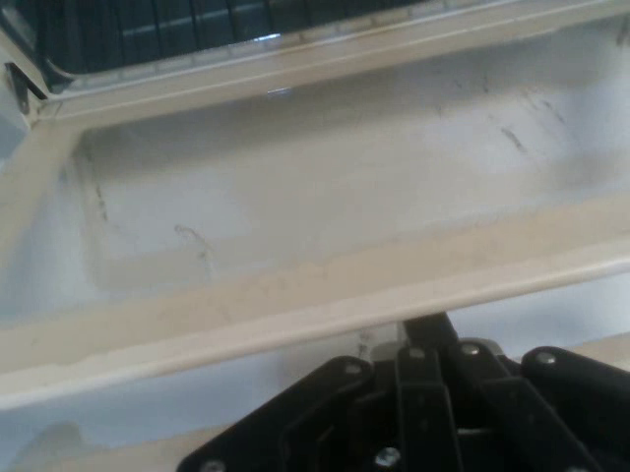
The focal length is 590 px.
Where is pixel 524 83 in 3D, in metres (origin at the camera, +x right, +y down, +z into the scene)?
(0.134, -0.098, 0.386)

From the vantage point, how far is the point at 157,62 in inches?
15.61

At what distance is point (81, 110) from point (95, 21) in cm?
6.7

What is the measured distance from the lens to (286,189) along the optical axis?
1.259 ft

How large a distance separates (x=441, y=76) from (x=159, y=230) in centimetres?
20.8

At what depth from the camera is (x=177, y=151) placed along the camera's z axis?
397mm

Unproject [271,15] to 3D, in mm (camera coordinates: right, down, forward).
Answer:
(-30, -148, 402)

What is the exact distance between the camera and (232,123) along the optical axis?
1.311 ft

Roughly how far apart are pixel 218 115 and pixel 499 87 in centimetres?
18.5

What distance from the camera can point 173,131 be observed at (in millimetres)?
401

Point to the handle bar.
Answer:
(296, 320)

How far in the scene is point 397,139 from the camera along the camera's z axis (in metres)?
0.385

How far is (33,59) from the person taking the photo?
0.353 m

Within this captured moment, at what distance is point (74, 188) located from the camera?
382 millimetres
